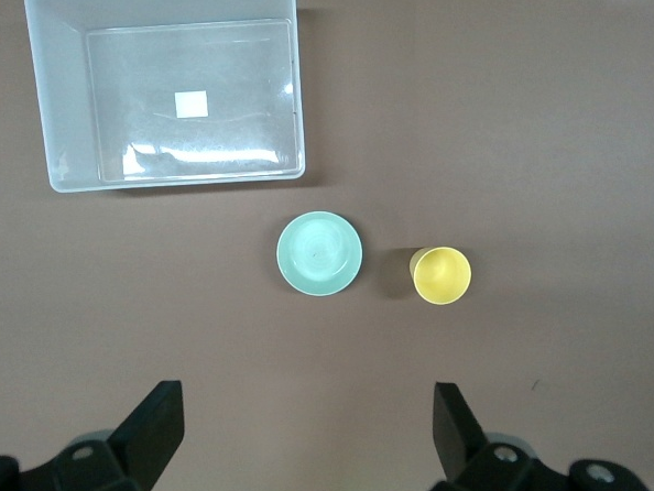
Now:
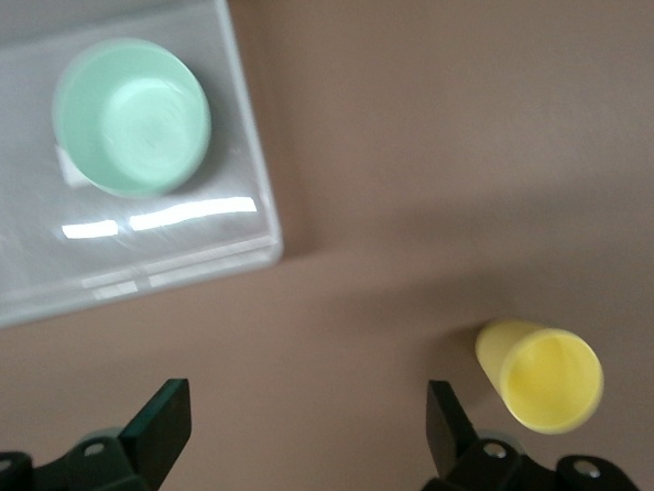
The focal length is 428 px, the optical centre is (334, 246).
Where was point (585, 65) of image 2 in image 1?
[505, 99]
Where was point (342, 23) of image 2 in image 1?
[362, 46]
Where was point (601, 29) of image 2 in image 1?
[519, 78]
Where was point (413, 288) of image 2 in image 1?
[377, 217]
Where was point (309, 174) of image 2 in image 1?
[326, 136]
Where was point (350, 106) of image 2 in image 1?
[358, 98]
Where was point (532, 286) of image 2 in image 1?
[450, 229]
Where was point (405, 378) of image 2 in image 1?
[363, 272]
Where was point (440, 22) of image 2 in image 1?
[422, 56]
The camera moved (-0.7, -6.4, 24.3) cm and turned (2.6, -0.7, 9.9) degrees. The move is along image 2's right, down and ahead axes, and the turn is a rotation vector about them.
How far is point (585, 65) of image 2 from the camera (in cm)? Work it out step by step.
Match in image 1: (505, 99)
Lens distortion: small
Without the rotation = (505, 99) rotated by (-2.6, 0.7, -9.9) degrees = (482, 93)
Disparity in x = 482 - 585 = -103 px
Pixels from centre = 482 - 334 = 148 px
Depth = (focal length · move right - pixels from centre · move ahead) / disparity = (428 · (-0.7) - 148 · 24.3) / (-103) = (-299.6 - 3596.4) / (-103) = -3896 / (-103) = 37.8 cm
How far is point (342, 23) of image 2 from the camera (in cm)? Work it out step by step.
Match in image 1: (362, 46)
Lens distortion: small
Without the rotation = (362, 46) rotated by (-2.6, 0.7, -9.9) degrees = (334, 67)
Disparity in y = 67 - 23 = 44 px
Pixels from centre = 67 - 246 = -179 px
Depth = (focal length · move down - pixels from centre · move ahead) / disparity = (428 · (-6.4) - (-179) · 24.3) / 44 = (-2739.2 - (-4349.7)) / 44 = 1610.5 / 44 = 36.6 cm
